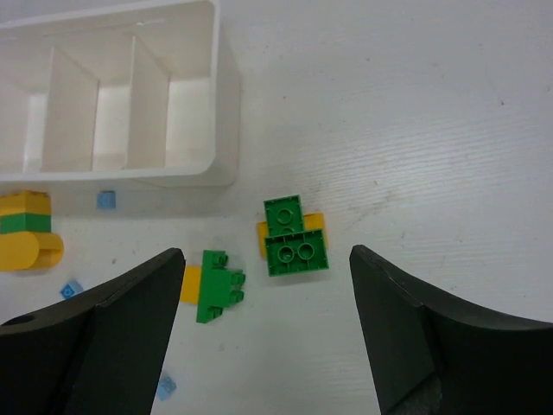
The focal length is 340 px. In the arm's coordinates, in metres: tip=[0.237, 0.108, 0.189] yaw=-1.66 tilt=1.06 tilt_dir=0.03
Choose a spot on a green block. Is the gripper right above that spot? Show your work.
Green block: at (298, 252)
Going straight down, the gripper lands at: (305, 260)
Offset right in the picture ≈ -0.005 m
Offset up in the picture ≈ 0.006 m
Picture right, in the arm's axes = (cos(yaw), sin(yaw)) = (cos(-1.66), sin(-1.66)) = (-0.089, -0.996)
Picture up, in the arm's axes = (-sin(yaw), cos(yaw)) = (0.996, -0.089)
Move = offset right × picture right + offset up × picture up = -0.005 × (-0.089, -0.996) + 0.006 × (0.996, -0.089) = (0.006, 0.004) m
Target = tip + move = (0.237, 0.108) + (0.006, 0.004) = (0.243, 0.112) m
Length of the move = √(0.006² + 0.004²) = 0.007 m
Lined up (within 0.02 m)? 0.007 < 0.02, so yes
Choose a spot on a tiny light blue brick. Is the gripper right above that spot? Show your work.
Tiny light blue brick: at (166, 388)
Going straight down, the gripper lands at: (305, 260)
Offset right in the picture ≈ -0.145 m
Offset up in the picture ≈ -0.119 m
Picture right, in the arm's axes = (cos(yaw), sin(yaw)) = (cos(-1.66), sin(-1.66)) = (-0.089, -0.996)
Picture up, in the arm's axes = (-sin(yaw), cos(yaw)) = (0.996, -0.089)
Move = offset right × picture right + offset up × picture up = -0.145 × (-0.089, -0.996) + (-0.119) × (0.996, -0.089) = (-0.106, 0.155) m
Target = tip + move = (0.237, 0.108) + (-0.106, 0.155) = (0.131, 0.263) m
Length of the move = √((-0.106)² + 0.155²) = 0.188 m
Lined up (within 0.02 m)? 0.188 ≥ 0.02, so no
